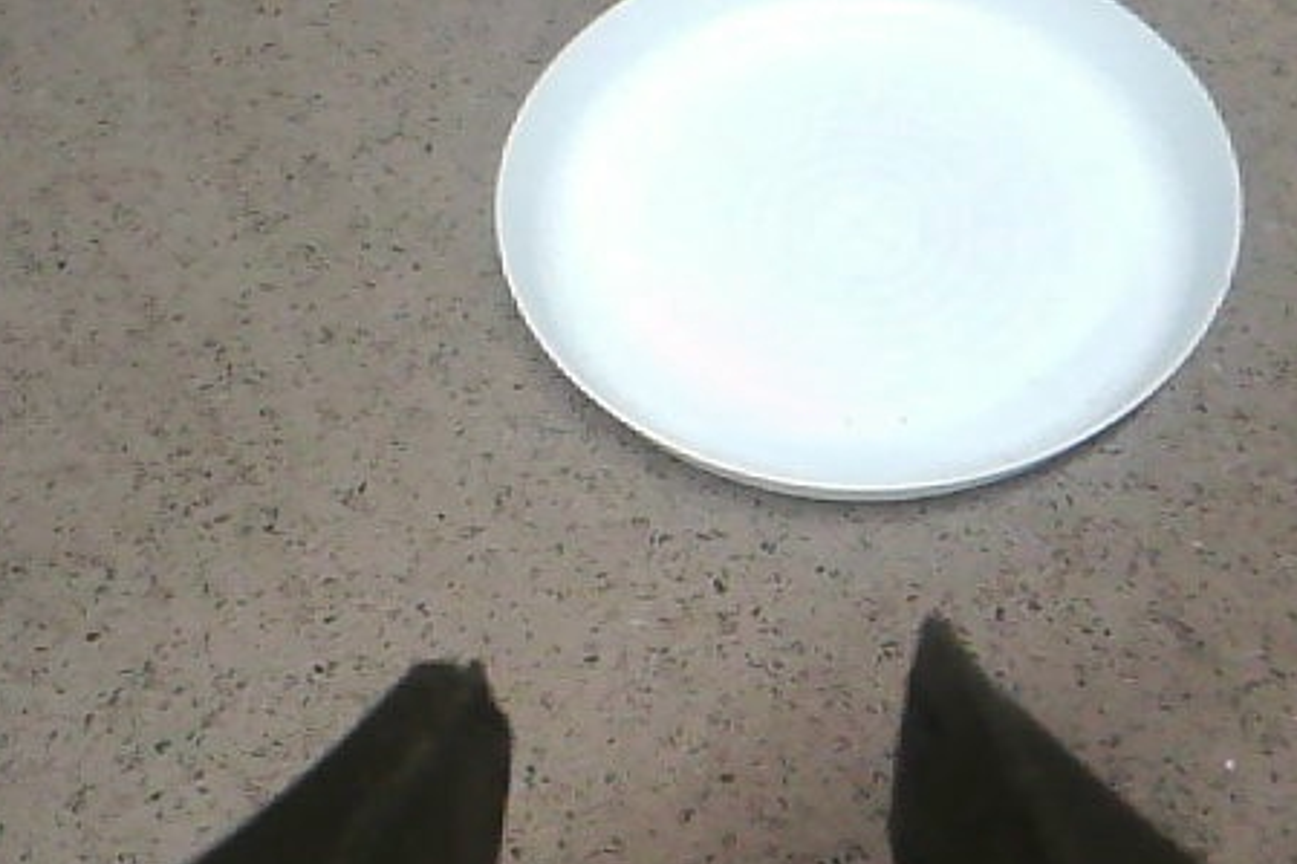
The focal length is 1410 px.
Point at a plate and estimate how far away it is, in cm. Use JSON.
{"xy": [868, 215], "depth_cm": 36.9}
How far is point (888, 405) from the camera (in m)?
0.34
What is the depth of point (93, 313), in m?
0.37
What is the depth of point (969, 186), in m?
0.37
